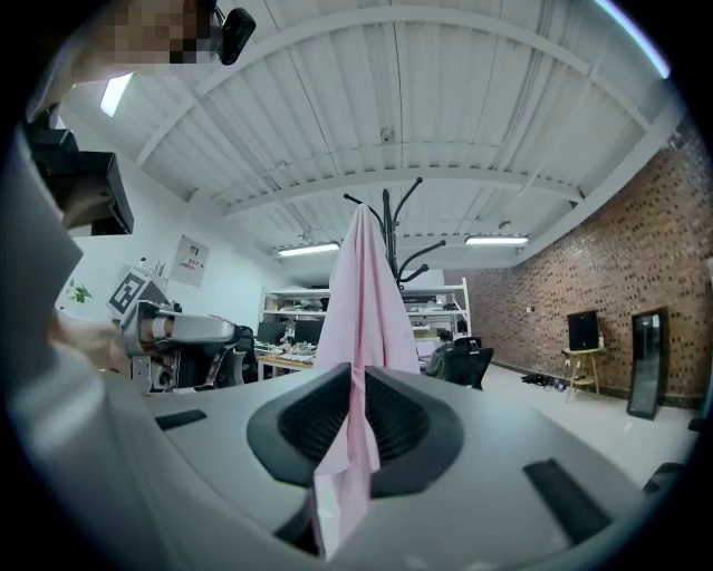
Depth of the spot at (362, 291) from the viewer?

0.31 m, roughly.

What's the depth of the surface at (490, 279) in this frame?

Somewhere near 3.92 m.

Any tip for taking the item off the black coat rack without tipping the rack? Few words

Lift it off gently, don't yank

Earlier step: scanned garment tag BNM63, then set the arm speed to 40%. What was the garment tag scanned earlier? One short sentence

The scanned garment tag was BNM63.

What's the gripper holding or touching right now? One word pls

Cloth

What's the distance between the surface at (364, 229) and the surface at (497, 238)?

2.80 m

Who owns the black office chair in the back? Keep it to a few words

Can't tell from the photo

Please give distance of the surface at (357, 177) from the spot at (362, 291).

My estimate is 1.87 m.

